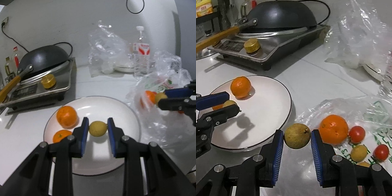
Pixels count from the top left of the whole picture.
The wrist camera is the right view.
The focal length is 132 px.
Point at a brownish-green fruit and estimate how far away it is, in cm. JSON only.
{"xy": [297, 136], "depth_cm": 11.4}
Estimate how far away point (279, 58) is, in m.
0.375
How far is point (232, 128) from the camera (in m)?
0.204
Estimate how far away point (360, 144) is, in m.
0.189
